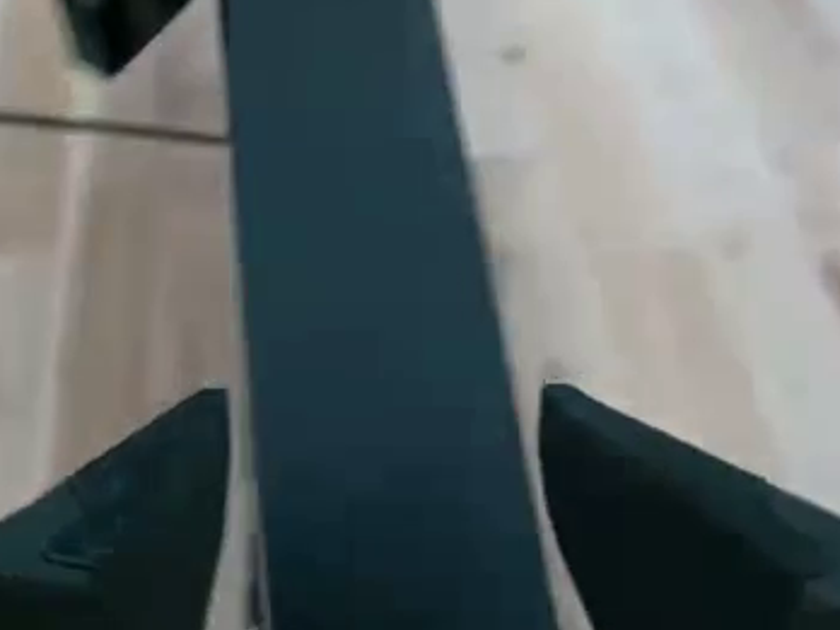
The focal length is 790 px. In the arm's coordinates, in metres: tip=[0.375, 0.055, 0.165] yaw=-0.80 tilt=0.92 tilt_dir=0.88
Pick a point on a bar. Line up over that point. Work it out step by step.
Bar: at (356, 322)
Where the gripper would land: (393, 457)
Offset right in the image ≈ -0.006 m
Offset up in the image ≈ 0.024 m
Image right, in the arm's axes = (cos(yaw), sin(yaw)) = (cos(-0.80), sin(-0.80)) = (0.697, -0.717)
Image up, in the arm's axes = (-sin(yaw), cos(yaw)) = (0.717, 0.697)
Move = offset right × image right + offset up × image up = -0.006 × (0.697, -0.717) + 0.024 × (0.717, 0.697) = (0.013, 0.021) m
New position = tip + move = (0.375, 0.055) + (0.013, 0.021) = (0.388, 0.076) m
Distance to move = √(0.013² + 0.021²) = 0.025 m
Lined up before moving (within 0.02 m)? 0.025 ≥ 0.02, so no
